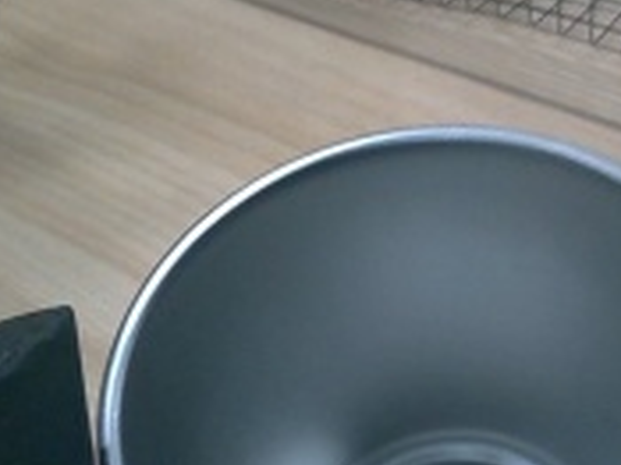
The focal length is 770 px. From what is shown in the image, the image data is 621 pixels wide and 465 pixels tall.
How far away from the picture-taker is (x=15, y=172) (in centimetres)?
31.2

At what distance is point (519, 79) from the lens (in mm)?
290

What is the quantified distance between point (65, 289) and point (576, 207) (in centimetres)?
20.0

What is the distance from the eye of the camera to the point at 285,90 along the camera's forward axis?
0.313 metres

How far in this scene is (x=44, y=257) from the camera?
27.6 centimetres

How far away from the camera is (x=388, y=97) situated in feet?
0.974

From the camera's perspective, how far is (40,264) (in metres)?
0.274

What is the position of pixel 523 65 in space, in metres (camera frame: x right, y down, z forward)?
(0.082, -0.064, 0.294)

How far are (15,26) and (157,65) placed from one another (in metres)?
0.090

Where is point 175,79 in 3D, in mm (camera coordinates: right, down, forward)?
(-54, -62, 332)

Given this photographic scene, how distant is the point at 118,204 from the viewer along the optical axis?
28.7 centimetres

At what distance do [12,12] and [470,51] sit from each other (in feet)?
0.748

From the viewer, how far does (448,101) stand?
0.949ft

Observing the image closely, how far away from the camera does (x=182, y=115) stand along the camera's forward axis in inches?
12.41

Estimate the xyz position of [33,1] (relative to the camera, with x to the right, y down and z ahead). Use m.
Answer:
(-0.133, -0.112, 0.401)

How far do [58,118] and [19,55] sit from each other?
6.0cm
